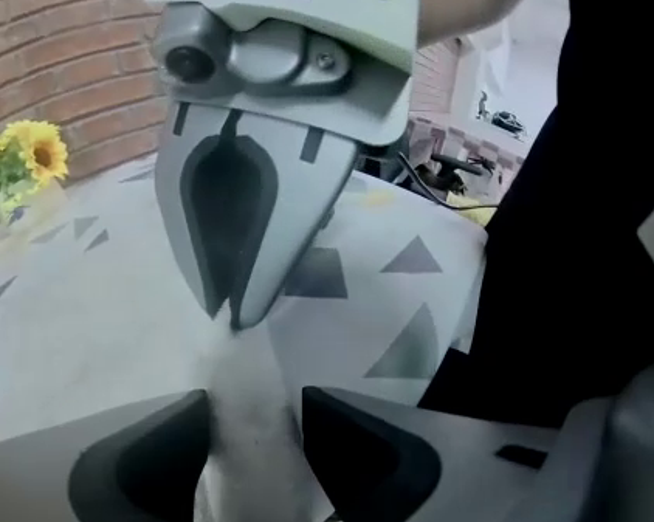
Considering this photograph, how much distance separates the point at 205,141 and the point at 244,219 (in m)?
0.050

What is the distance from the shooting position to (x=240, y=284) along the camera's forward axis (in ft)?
0.370

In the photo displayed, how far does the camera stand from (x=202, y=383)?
10.6cm

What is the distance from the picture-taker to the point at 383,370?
0.134 meters

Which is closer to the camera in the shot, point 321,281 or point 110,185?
point 321,281

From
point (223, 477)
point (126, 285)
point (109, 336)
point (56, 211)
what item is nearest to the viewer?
point (223, 477)

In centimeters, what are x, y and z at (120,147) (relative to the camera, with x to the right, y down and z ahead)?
(-41.2, -25.5, 33.9)

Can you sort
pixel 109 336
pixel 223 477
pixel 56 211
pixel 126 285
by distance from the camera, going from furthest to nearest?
pixel 56 211
pixel 126 285
pixel 109 336
pixel 223 477

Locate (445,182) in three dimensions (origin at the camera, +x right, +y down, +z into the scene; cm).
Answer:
(43.5, -28.1, 83.7)

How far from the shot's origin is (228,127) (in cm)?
10.3

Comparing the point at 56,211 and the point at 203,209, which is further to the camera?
the point at 56,211

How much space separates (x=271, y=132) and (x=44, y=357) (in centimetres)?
21.8

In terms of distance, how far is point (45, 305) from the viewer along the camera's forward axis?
0.348 feet

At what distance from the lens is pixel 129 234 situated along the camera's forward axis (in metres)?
0.194

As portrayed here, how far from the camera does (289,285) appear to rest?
0.173 metres

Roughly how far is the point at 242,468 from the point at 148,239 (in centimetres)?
22.3

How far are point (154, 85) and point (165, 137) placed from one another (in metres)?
0.463

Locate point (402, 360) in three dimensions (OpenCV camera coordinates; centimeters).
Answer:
(4.8, 6.0, 14.1)

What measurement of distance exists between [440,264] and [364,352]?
0.409 ft

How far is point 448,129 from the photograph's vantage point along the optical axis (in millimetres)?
1144

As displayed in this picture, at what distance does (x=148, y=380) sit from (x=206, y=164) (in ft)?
0.427

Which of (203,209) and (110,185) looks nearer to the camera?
(203,209)

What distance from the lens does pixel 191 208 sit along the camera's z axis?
108 mm
